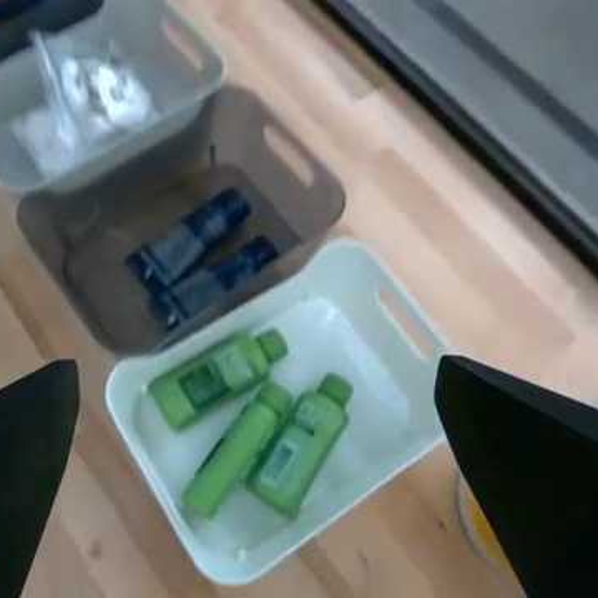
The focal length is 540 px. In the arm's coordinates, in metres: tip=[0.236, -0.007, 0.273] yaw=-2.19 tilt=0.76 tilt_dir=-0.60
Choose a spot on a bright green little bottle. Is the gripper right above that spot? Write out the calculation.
Bright green little bottle: pixel (233, 455)
Spot straight below the gripper: (242, 485)
Error right in the image ~ -0.005 m
Error up in the image ~ 0.016 m
Image right, in the arm's axes = (cos(yaw), sin(yaw)) = (cos(-2.19), sin(-2.19)) = (-0.580, -0.814)
Image up, in the arm's axes = (-sin(yaw), cos(yaw)) = (0.814, -0.580)
Move = error right * image right + error up * image up = -0.005 * (-0.580, -0.814) + 0.016 * (0.814, -0.580) = (0.016, -0.005) m
Goal = tip + move = (0.236, -0.007) + (0.016, -0.005) = (0.252, -0.012) m
Distance to move = sqrt(0.016**2 + (-0.005)**2) = 0.017 m
Lined up (within 0.02 m)? 0.017 < 0.02, so yes
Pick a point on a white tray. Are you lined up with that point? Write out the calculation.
White tray: pixel (329, 313)
Spot straight below the gripper: (242, 485)
Error right in the image ~ 0.070 m
Error up in the image ~ 0.127 m
Image right, in the arm's axes = (cos(yaw), sin(yaw)) = (cos(-2.19), sin(-2.19)) = (-0.580, -0.814)
Image up, in the arm's axes = (-sin(yaw), cos(yaw)) = (0.814, -0.580)
Move = error right * image right + error up * image up = 0.070 * (-0.580, -0.814) + 0.127 * (0.814, -0.580) = (0.063, -0.131) m
Goal = tip + move = (0.236, -0.007) + (0.063, -0.131) = (0.299, -0.138) m
Distance to move = sqrt(0.063**2 + (-0.131)**2) = 0.145 m
Lined up (within 0.02 m)? 0.145 >= 0.02, so no
